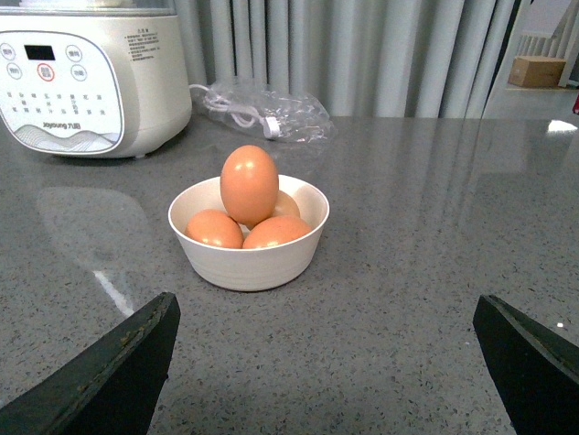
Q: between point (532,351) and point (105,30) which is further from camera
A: point (105,30)
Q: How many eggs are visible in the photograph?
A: Four
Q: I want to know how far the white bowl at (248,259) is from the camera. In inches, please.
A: 8.9
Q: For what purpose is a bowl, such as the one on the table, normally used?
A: Holding or serving food
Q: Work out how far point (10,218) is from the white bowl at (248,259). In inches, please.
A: 10.6
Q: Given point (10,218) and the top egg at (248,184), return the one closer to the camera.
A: top egg at (248,184)
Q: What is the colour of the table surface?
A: The table surface is dark grey.
